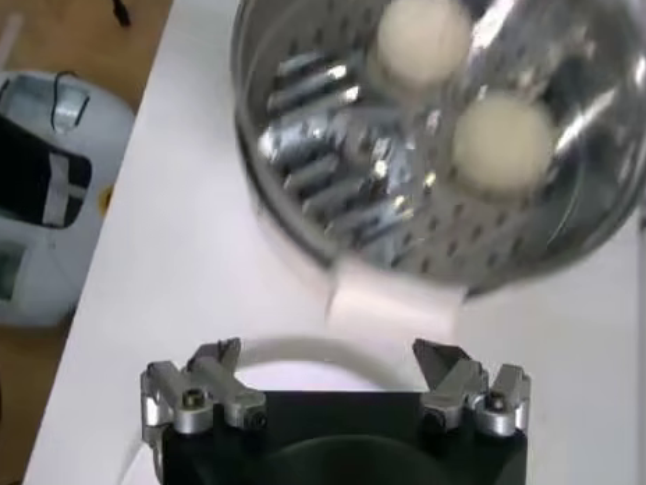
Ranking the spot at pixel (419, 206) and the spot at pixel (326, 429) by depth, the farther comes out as the spot at pixel (419, 206).
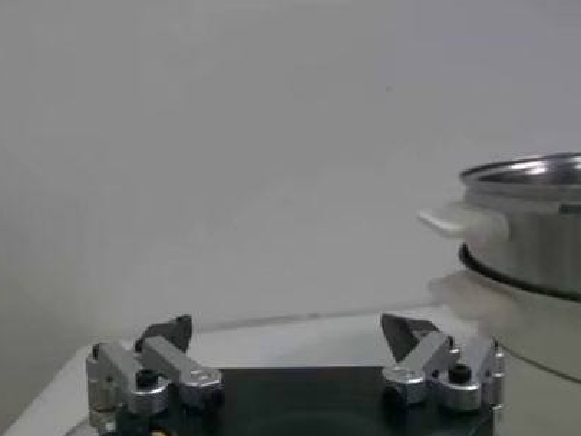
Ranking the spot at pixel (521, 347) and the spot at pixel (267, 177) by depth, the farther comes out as the spot at pixel (267, 177).
